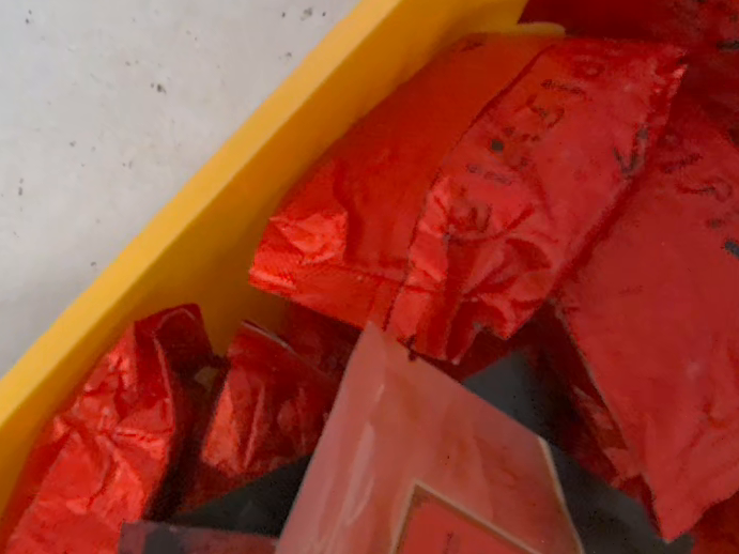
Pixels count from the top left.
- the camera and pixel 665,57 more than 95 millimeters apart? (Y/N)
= Y
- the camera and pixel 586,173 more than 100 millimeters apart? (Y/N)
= Y
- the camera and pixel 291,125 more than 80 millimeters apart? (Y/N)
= Y
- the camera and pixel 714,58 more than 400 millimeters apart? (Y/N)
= N
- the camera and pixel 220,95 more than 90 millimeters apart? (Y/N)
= Y
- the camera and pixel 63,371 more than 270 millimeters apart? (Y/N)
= N
